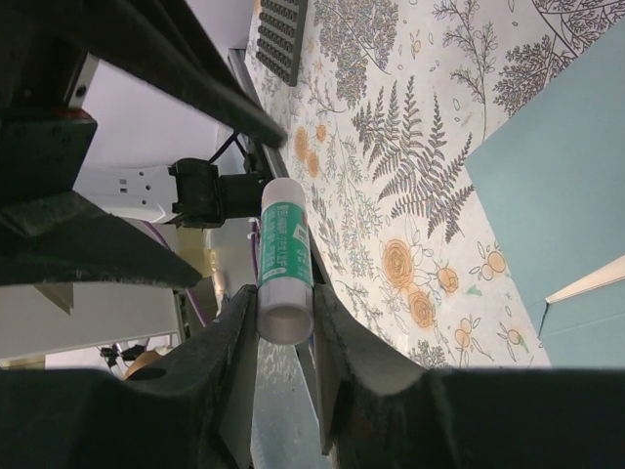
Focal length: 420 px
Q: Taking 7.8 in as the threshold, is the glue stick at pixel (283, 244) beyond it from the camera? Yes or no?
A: no
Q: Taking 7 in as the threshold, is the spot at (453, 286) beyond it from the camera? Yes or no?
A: yes
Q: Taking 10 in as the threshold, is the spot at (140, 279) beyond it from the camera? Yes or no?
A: no
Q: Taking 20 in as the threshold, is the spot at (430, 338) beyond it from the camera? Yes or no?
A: no
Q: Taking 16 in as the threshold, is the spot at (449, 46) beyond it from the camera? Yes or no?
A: no
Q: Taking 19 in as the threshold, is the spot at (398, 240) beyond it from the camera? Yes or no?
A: no
